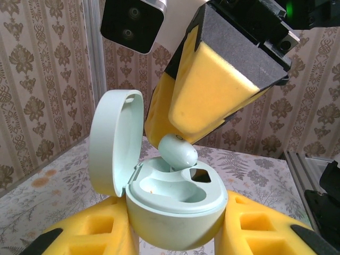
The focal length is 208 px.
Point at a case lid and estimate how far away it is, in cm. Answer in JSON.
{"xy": [114, 140], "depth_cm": 7.2}
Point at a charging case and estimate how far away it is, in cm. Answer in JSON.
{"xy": [175, 213], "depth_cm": 7.1}
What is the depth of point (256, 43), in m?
0.126
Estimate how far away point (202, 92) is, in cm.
9.1
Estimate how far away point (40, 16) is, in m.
0.557
